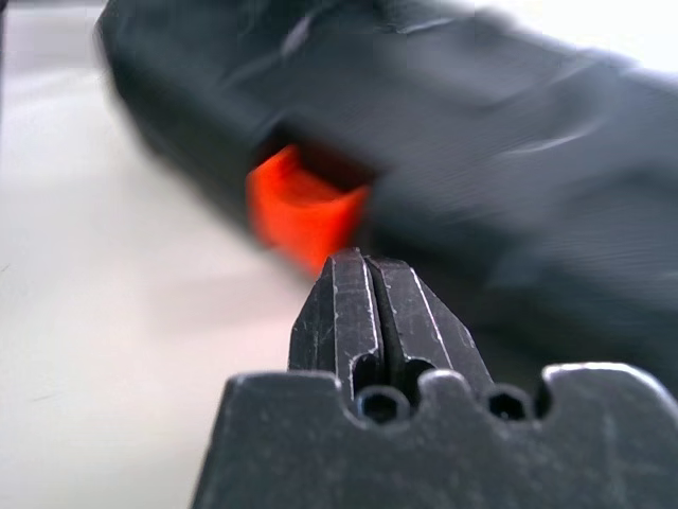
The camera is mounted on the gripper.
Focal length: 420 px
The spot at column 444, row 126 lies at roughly 134 mm from the camera.
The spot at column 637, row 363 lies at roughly 78 mm from the camera.
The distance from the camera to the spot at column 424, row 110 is 140 mm.
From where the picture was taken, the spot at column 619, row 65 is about 188 mm away.
